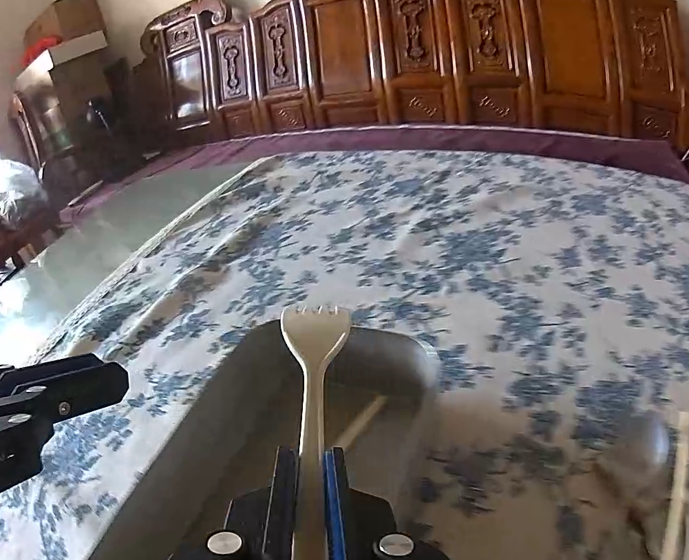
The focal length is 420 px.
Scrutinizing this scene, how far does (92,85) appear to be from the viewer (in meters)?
1.58

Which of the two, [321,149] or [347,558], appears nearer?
[347,558]

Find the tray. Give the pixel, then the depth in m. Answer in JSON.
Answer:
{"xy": [209, 430], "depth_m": 0.224}

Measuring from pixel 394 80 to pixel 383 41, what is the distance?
13.8 centimetres

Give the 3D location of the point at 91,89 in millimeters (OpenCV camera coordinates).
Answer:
(-1120, -945, 1578)

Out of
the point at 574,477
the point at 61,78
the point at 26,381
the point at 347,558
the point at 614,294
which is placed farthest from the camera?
the point at 61,78

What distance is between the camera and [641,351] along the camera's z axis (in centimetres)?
25.2

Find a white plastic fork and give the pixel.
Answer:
(308, 415)

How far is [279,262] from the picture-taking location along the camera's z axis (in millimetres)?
426

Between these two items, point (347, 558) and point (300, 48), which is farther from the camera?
point (300, 48)

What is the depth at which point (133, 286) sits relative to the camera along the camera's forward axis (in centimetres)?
46.8

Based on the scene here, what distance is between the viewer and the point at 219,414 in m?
0.23

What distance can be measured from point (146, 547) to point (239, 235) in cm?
38.1

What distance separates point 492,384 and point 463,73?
44.68 inches

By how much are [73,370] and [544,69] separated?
1.27 meters

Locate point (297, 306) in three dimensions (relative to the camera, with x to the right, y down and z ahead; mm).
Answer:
(-40, 23, 364)

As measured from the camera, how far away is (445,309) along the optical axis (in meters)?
0.33

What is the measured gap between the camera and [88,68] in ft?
5.05

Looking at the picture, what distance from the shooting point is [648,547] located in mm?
144
